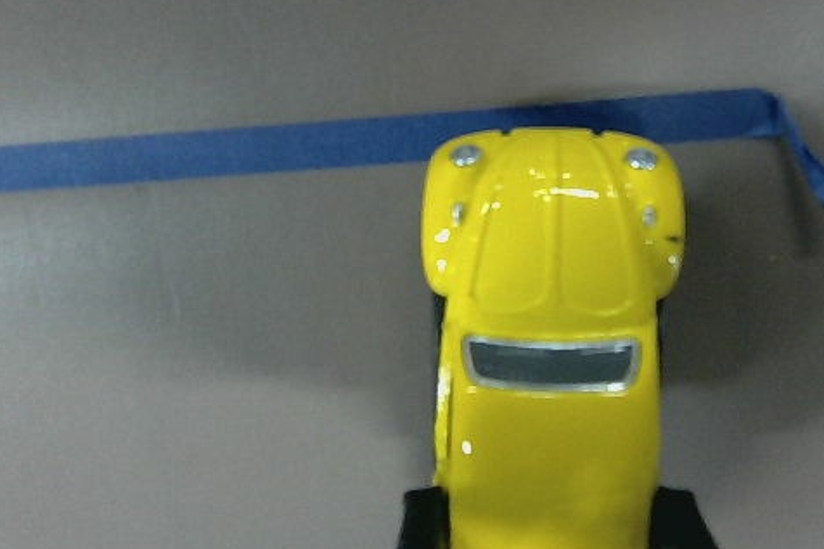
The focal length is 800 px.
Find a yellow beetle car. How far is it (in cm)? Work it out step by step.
Position in the image: (549, 326)
Opposite edges: (437, 391), (660, 391)
Size in the image = 660 - 437 = 223 px
Real size ~ 3.9 cm
Depth = focal length * real size / size in the image = 800 * 3.9 / 223 = 14.0 cm
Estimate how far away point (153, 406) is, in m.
0.19
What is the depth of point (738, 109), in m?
0.17
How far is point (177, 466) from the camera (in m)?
0.20
